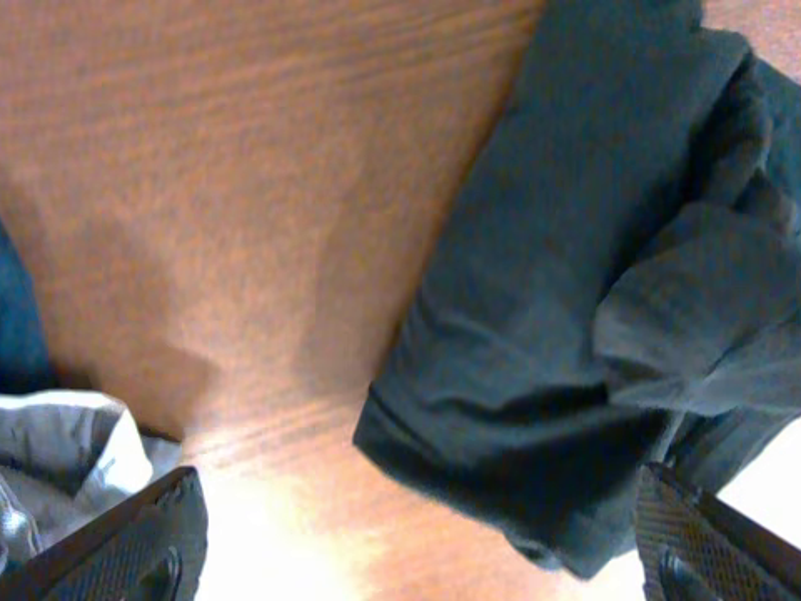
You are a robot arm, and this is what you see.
Query: Which sideways direction is toward the dark cloth near (624, 339) for the gripper, left or right?
Result: right
Query: In image terms, is the needed movement of the grey garment near (57, 469) to the left or to the right to align it with the gripper?
Result: right
Query: To put the grey garment near (57, 469) at the dark cloth near (624, 339), which way in the frame must it move? Answer with up or down.
Result: up
